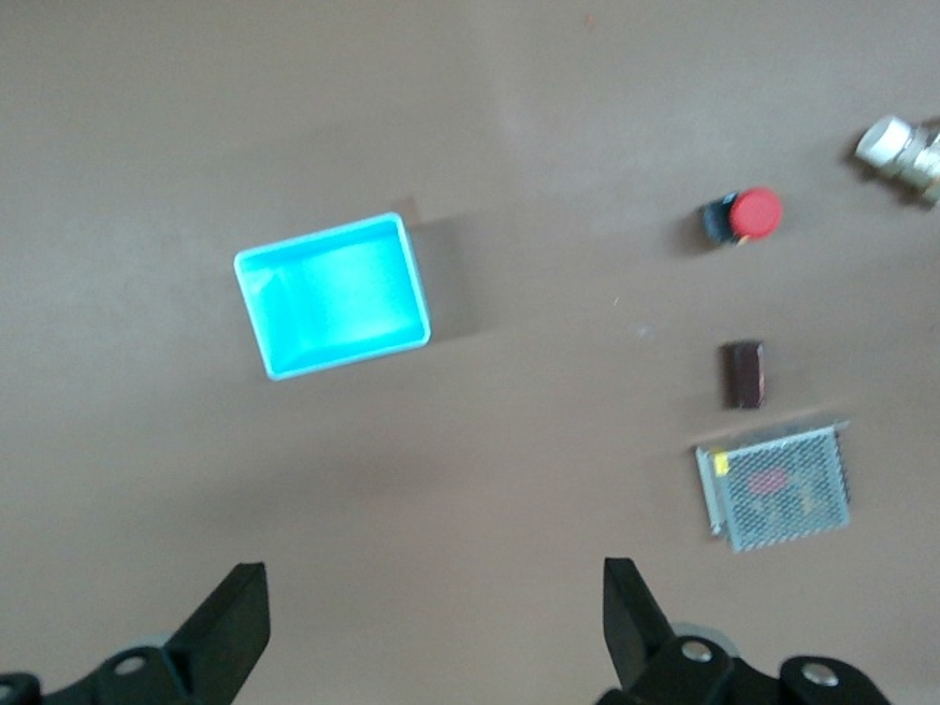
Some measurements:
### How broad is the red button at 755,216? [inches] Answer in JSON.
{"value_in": 1.6}

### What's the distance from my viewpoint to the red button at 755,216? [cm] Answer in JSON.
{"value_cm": 44.2}

